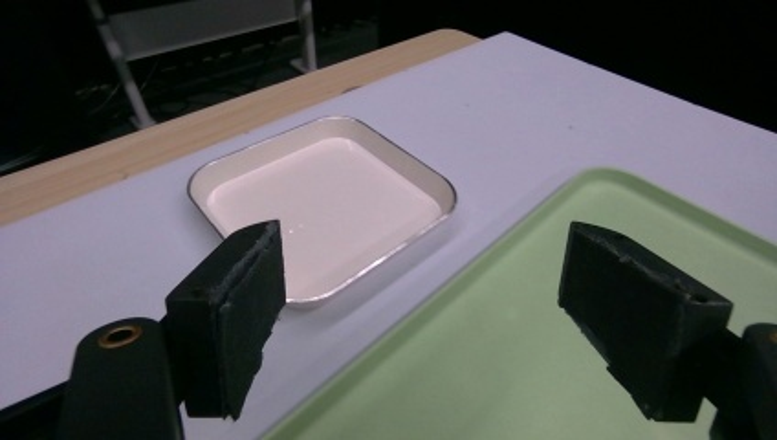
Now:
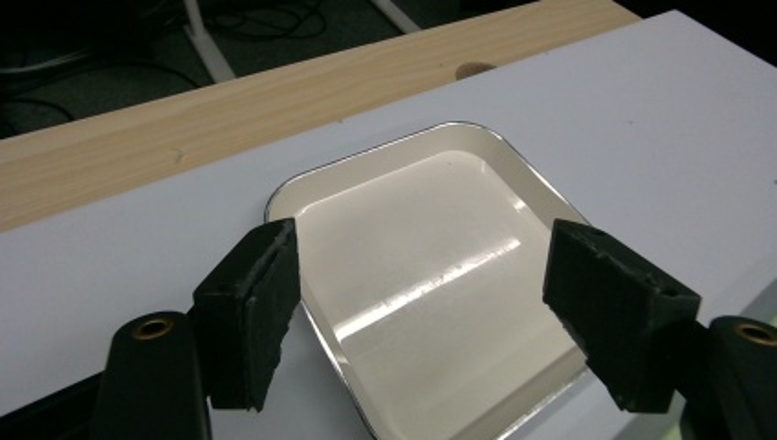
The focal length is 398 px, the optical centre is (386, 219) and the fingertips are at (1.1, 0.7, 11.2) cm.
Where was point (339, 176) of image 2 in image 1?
[243, 162]
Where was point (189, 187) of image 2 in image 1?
[131, 188]
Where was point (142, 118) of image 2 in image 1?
[93, 156]
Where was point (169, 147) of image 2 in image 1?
[116, 171]
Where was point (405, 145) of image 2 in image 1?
[293, 136]
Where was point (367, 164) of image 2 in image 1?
[264, 151]
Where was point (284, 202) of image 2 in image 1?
[201, 183]
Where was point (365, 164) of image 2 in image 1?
[263, 151]
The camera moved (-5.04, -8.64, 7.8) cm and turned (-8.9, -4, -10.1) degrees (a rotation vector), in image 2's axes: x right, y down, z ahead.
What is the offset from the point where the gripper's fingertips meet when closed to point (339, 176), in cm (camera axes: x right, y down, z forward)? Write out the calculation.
Same point in image 1: (243, 162)
Lens distortion: small
Corrected for the turn = (243, 162) rotated by (8.9, 4, 10.1) degrees = (286, 77)
Shift in y = 77 - 176 = -99 px
Pixels from centre = 77 - 219 = -142 px
Depth = (focal length * move down - pixels from centre * move ahead) / shift = (398 * (-8.64) - (-142) * 7.8) / (-99) = (-3438.72 - (-1107.6)) / (-99) = -2331.12 / (-99) = 23.5 cm
Right of the camera = (x - centre x) * depth / focal length = (339 - 386) * 23.5 / 398 = -2.8 cm
Down from the camera = (y - centre y) * depth / focal length = (176 - 219) * 23.5 / 398 = -2.5 cm
Offset = (right, down, depth) - fingertips = (-2.8, -2.5, 23.5) - (1.1, 0.7, 11.2) = (-3.9, -3.2, 12.3) cm
Between the fingers? no
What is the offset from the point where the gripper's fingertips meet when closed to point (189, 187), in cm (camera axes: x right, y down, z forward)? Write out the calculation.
Same point in image 1: (131, 188)
Lens distortion: small
Corrected for the turn = (131, 188) rotated by (8.9, 4, 10.1) degrees = (176, 85)
Shift in y = 85 - 187 = -102 px
Pixels from centre = 85 - 219 = -134 px
Depth = (focal length * move down - pixels from centre * move ahead) / shift = (398 * (-8.64) - (-134) * 7.8) / (-102) = (-3438.72 - (-1045.2)) / (-102) = -2393.52 / (-102) = 23.5 cm
Right of the camera = (x - centre x) * depth / focal length = (189 - 386) * 23.5 / 398 = -11.6 cm
Down from the camera = (y - centre y) * depth / focal length = (187 - 219) * 23.5 / 398 = -1.9 cm
Offset = (right, down, depth) - fingertips = (-11.6, -1.9, 23.5) - (1.1, 0.7, 11.2) = (-12.7, -2.6, 12.3) cm
Between the fingers? no
